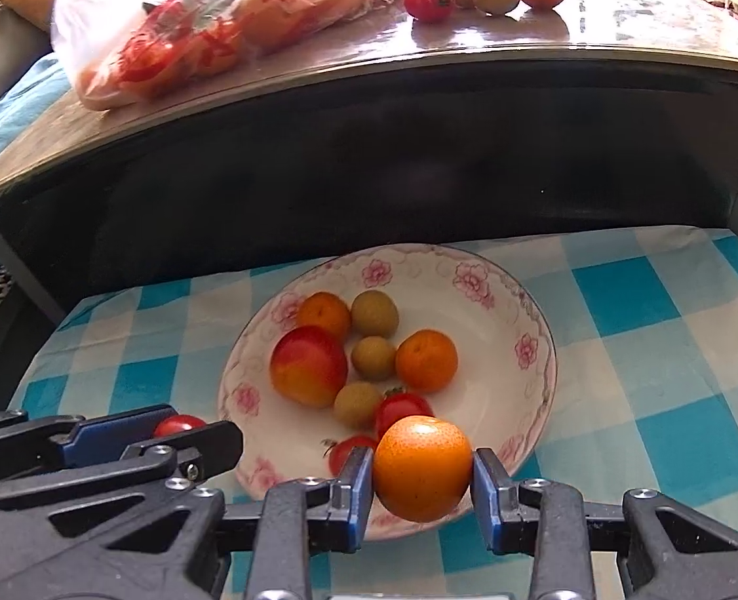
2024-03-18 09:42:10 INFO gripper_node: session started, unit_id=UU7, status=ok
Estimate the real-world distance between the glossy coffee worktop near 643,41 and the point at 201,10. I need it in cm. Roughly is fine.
25
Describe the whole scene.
A black gripper holds an orange fruit over a white plate with pink flowers, which has several other fruits and small tomatoes on it. The plate sits on a blue and white checked cloth. Behind it is a raised, shiny surface with a plastic bag of red and orange items and a few more round fruits or tomatoes.
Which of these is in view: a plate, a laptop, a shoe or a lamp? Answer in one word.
Plate
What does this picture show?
It shows a gripper holding an orange fruit above a flowered plate of fruit and tomatoes on a checked cloth.
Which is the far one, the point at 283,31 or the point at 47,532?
point at 283,31
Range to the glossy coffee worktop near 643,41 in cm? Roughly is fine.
21
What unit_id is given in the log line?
The unit_id in the log line is UU7.
